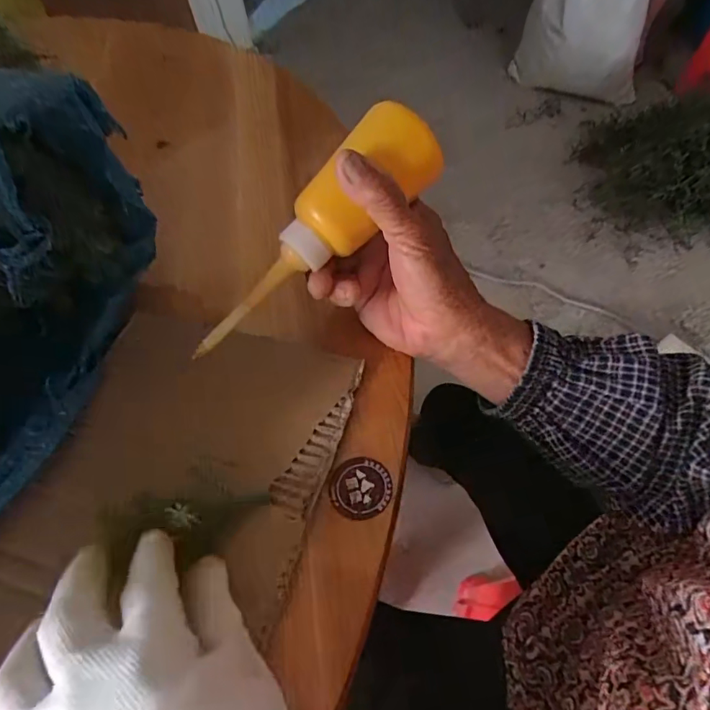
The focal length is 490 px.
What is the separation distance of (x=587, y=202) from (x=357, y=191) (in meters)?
1.218

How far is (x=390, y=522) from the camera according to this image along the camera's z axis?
254mm

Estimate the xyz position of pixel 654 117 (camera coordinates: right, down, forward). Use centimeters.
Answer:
(73.2, -58.1, 118.4)

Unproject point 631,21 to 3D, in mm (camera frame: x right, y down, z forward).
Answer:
(730, -882, 1282)

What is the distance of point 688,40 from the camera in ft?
4.713

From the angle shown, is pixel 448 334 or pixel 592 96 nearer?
pixel 448 334

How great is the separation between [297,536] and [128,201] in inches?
9.96

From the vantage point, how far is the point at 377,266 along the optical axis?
30.5cm

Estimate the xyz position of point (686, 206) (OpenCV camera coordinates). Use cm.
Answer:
(79.8, -35.8, 116.8)

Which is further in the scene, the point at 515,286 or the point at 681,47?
the point at 681,47

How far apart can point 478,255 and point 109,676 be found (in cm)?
123.9

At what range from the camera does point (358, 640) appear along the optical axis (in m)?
0.225

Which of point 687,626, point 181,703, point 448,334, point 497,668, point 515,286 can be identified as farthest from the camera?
point 515,286

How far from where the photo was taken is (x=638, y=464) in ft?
0.960

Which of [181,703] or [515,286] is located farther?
[515,286]

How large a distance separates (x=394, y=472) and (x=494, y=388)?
8.6 cm

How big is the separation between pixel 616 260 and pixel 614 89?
64.9 centimetres

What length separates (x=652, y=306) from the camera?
3.824 ft

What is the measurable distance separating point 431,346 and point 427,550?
72.1cm

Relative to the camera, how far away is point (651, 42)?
1.377 m

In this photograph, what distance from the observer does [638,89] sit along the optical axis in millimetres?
1490

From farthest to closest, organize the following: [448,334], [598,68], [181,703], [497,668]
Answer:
[598,68] > [497,668] > [448,334] > [181,703]

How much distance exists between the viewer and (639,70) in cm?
143.0
